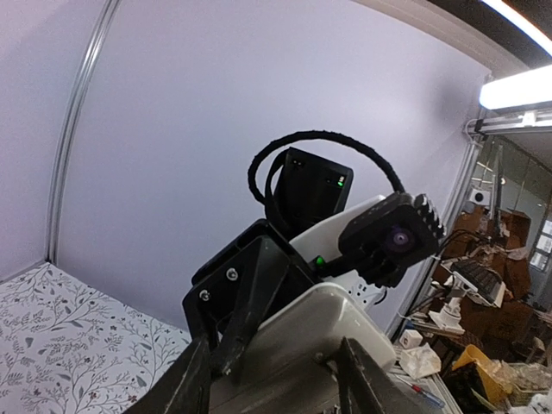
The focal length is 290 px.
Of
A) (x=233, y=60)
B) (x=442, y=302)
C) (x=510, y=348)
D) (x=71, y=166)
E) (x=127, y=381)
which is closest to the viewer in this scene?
(x=127, y=381)

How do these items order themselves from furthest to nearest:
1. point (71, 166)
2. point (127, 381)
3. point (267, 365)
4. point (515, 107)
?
point (71, 166), point (127, 381), point (515, 107), point (267, 365)

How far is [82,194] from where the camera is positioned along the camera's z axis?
0.70 m

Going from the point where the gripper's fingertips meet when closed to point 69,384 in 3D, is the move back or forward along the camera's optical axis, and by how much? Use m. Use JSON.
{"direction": "forward", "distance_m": 0.281}

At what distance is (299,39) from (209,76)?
0.23 metres

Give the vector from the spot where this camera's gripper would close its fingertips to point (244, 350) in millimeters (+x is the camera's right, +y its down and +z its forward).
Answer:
(-12, 5, 11)

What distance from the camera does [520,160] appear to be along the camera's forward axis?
345.7 centimetres

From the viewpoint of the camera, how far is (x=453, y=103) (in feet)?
2.06

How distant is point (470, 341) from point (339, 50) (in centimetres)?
167.6

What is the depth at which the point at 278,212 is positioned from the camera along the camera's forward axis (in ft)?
0.78

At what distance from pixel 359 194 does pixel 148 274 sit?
57.8 centimetres

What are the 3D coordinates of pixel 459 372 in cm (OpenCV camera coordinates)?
(74.4, 67.8, 88.5)

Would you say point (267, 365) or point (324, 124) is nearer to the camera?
point (267, 365)

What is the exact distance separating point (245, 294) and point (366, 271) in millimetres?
71

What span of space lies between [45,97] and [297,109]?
62.7cm

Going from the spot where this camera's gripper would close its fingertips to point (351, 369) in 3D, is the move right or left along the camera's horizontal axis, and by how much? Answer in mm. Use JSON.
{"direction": "right", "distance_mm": 23}

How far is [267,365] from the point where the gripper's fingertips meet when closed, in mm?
11

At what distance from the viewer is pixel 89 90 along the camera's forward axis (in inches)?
25.84

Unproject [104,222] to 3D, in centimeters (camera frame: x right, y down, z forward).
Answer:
(-45.9, 5.1, 70.9)

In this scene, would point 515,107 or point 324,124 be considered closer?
point 515,107

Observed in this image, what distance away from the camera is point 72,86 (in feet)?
2.05

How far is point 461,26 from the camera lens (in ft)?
5.61

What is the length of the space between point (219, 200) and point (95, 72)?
19.86 inches

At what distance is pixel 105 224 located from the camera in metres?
0.71

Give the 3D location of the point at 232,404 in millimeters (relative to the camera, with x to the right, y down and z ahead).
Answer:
(-17, 81, 99)

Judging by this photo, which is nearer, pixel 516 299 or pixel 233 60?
pixel 233 60

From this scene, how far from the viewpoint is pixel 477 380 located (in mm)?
822
